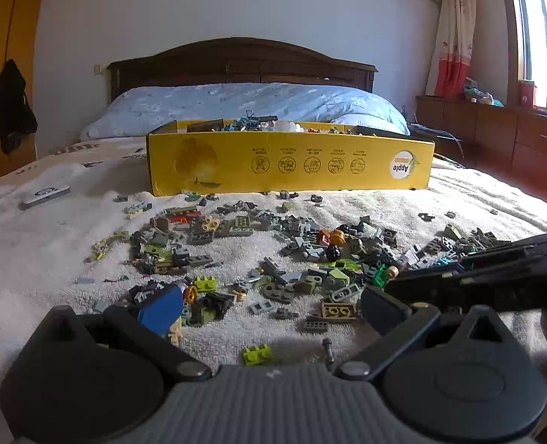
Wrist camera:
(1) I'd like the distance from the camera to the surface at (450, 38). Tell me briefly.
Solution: 169.2 cm.
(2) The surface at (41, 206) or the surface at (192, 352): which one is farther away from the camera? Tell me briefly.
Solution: The surface at (41, 206), by depth.
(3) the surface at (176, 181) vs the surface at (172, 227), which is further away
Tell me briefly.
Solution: The surface at (176, 181) is the more distant one.
